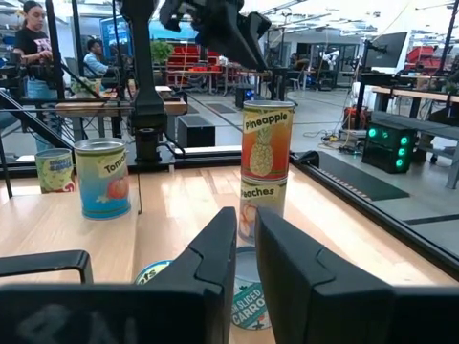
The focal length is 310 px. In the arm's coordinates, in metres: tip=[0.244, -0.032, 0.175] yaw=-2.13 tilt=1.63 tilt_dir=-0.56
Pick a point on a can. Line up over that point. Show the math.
Can: at (99, 152)
Spot straight below the gripper: below the image
Gap right in the image: about -0.164 m
Gap up in the image: about 0.291 m
Image right, in the arm's axes = (cos(yaw), sin(yaw)) = (cos(-2.13), sin(-2.13)) = (-0.531, -0.848)
Image up, in the arm's axes = (-sin(yaw), cos(yaw)) = (0.848, -0.531)
Move = gap right * image right + gap up * image up = -0.164 * (-0.531, -0.848) + 0.291 * (0.848, -0.531) = (0.334, -0.015) m
New position = tip + move = (0.244, -0.032) + (0.334, -0.015) = (0.578, -0.047) m
Distance to move = sqrt(0.334^2 + (-0.015)^2) = 0.334 m
Lined up before the move (within 0.02 m)? 0.334 >= 0.02, so no
